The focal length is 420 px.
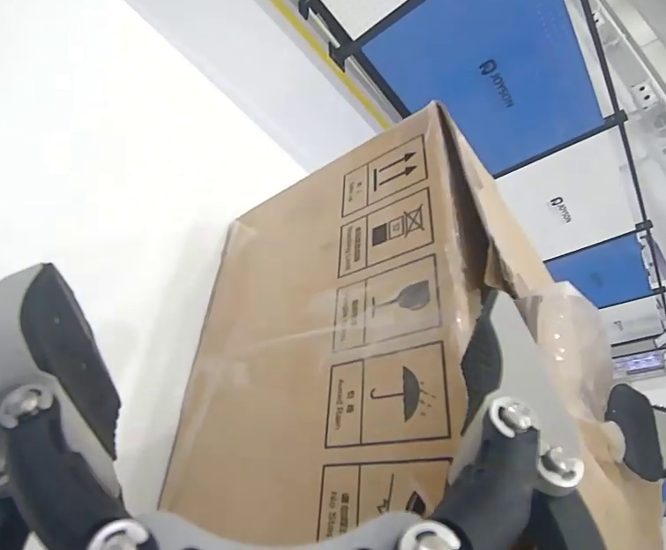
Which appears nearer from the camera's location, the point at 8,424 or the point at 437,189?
the point at 8,424

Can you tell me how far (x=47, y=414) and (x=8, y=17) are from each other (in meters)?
0.258

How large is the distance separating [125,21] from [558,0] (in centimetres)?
259.8

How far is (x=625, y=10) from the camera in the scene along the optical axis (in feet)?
16.662

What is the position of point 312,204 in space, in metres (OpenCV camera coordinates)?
(-0.012, -0.043, 0.258)

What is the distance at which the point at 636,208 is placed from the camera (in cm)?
364.4

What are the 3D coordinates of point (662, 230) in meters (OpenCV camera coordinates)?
(3.932, -0.524, 5.394)

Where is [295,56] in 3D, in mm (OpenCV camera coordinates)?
(-174, -1024, 1947)

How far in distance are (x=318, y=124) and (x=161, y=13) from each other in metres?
0.811

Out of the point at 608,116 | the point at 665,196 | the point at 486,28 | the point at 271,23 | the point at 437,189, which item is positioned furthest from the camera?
the point at 665,196

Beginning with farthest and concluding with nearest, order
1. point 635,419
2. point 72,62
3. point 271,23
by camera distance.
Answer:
point 271,23 > point 635,419 > point 72,62

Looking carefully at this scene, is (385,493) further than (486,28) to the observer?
No

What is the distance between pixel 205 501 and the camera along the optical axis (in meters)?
0.184

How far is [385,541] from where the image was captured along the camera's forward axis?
6.2 cm

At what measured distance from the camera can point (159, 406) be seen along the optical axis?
0.218 metres

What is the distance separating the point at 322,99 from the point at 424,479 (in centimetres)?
211.4

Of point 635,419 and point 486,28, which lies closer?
point 635,419

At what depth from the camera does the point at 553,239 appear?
4.002 metres

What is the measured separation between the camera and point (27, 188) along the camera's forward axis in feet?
0.634

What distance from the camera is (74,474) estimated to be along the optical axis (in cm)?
6.6

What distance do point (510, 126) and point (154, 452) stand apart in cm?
313.7

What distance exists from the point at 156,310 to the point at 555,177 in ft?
11.870

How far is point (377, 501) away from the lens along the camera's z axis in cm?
14.2
